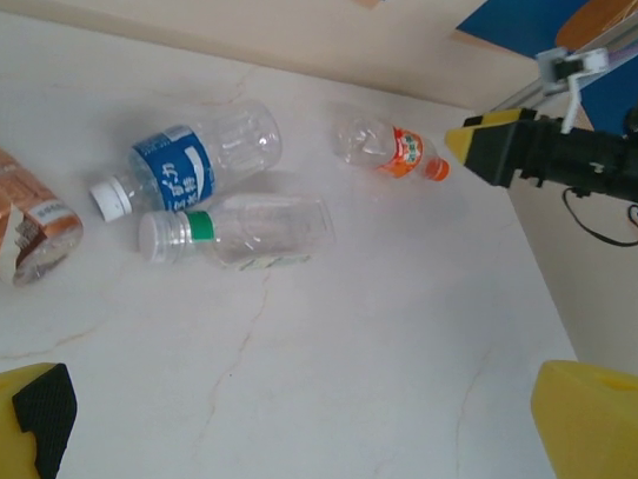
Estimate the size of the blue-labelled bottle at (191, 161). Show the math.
Real size: about 15.9 cm
Endpoints: (98, 204), (275, 124)
Size in pixels = sqrt((275 - 98)^2 + (204 - 124)^2) = 194 px
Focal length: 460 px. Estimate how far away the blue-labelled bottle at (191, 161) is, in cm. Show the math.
Distance = focal length * real size / size in pixels = 460 * 15.9 / 194 = 37.7 cm
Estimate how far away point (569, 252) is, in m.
0.726
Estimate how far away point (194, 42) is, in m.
0.492
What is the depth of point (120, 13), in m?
0.434
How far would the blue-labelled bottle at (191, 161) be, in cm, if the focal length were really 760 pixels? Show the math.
Distance = focal length * real size / size in pixels = 760 * 15.9 / 194 = 62.3 cm
